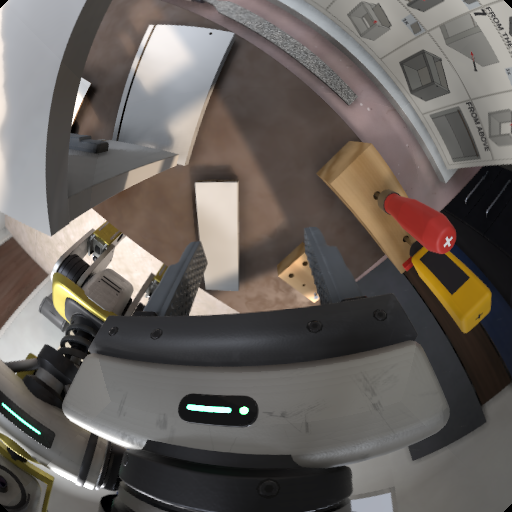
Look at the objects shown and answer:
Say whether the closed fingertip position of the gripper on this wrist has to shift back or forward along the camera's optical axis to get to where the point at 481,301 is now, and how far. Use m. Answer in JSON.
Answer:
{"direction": "back", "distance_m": 0.043}

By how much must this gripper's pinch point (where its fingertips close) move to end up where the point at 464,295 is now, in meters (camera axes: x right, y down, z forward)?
(0.192, 0.043, -0.025)

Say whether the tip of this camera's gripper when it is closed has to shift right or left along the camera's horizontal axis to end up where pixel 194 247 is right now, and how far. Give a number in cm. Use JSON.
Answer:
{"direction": "left", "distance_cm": 4.0}

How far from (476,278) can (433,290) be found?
59 mm

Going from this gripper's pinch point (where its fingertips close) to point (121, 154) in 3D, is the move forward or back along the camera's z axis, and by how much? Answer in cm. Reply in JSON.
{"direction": "forward", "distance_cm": 2.1}

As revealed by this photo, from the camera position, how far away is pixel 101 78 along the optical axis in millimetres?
192

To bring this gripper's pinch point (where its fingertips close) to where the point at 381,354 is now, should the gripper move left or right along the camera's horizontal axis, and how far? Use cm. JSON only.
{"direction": "right", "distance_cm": 3.4}

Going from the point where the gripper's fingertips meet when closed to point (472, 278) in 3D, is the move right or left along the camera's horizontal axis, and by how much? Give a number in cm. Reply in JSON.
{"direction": "right", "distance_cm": 20.4}

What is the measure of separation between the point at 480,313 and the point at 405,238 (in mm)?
154

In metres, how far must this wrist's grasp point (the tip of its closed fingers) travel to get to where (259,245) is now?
0.191

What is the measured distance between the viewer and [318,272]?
0.344ft

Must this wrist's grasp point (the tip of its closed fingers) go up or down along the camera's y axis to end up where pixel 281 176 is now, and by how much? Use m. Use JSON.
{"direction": "up", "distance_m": 0.104}

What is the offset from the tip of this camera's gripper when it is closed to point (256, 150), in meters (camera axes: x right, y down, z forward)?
(0.003, -0.136, 0.115)

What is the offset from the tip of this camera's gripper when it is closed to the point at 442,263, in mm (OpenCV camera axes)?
(197, 15, 13)

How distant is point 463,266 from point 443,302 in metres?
0.043

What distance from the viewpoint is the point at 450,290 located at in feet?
0.471

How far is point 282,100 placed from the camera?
22.9cm

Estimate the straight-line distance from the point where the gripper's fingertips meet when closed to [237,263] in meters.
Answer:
0.194

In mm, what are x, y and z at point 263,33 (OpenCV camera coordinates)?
(10, -296, 175)

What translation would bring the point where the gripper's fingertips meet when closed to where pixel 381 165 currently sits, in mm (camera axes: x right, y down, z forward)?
(147, -97, 51)
